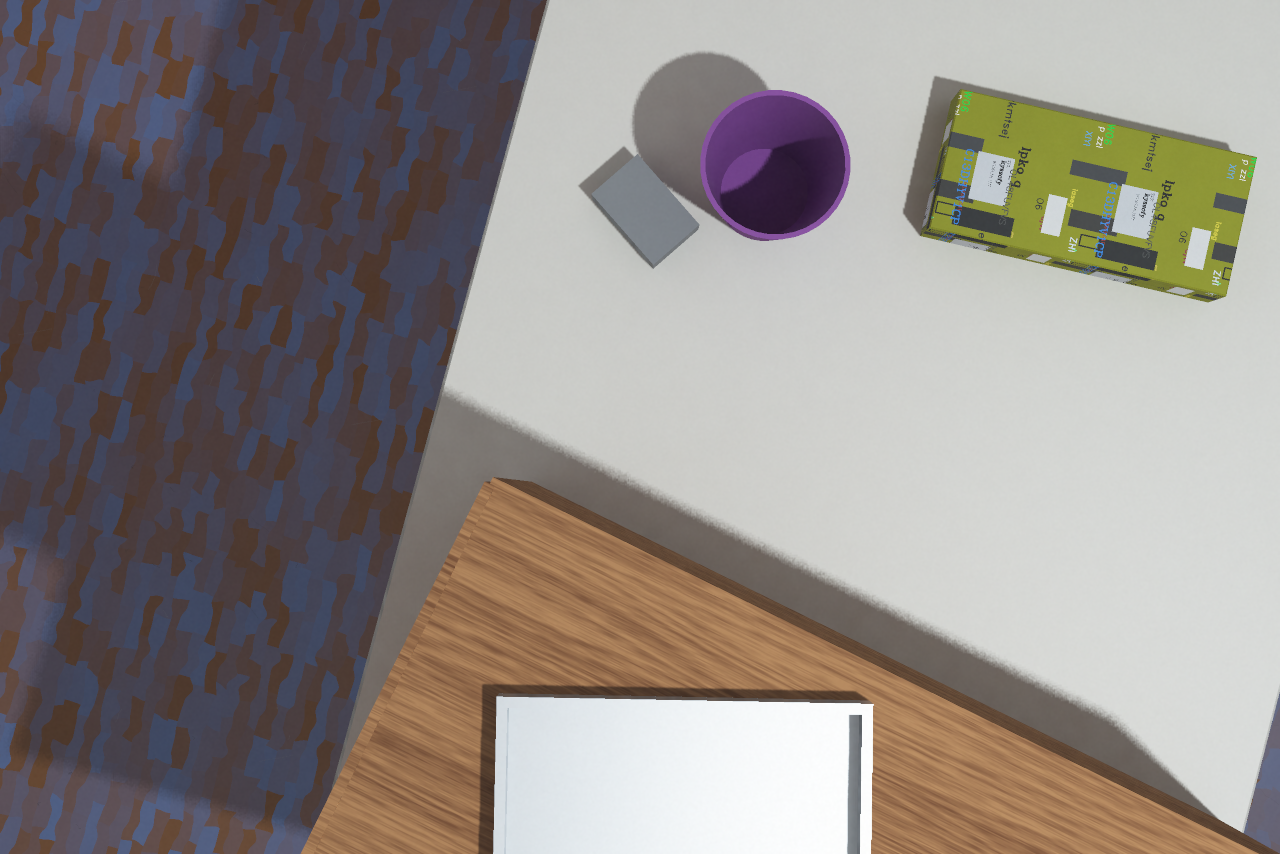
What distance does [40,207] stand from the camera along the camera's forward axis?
6.605 feet

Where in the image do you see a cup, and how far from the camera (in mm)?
(775,165), 1183 mm

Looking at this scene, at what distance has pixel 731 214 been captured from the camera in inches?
46.53

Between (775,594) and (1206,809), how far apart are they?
0.976ft

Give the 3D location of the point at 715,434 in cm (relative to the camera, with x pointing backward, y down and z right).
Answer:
(-118.1, 0.5, 4.7)

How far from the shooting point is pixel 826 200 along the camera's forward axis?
111.6 cm

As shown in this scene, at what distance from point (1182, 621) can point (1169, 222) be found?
24.7 cm

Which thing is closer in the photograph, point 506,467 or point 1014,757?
point 1014,757

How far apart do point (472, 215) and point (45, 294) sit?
460 mm

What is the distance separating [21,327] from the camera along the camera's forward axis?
2009mm

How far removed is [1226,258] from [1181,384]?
0.279 ft

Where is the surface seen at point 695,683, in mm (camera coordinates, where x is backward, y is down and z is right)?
(-869, 118, 25)

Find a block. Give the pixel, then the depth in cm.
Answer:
[645, 211], 116.4 cm

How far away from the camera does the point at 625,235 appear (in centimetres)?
117.5

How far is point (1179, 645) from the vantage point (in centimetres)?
117.6

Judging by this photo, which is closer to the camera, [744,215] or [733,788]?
[733,788]

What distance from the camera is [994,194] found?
1148 millimetres

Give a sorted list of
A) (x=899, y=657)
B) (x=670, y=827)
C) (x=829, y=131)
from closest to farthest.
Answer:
(x=670, y=827), (x=829, y=131), (x=899, y=657)

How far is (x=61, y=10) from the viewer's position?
202.1 centimetres
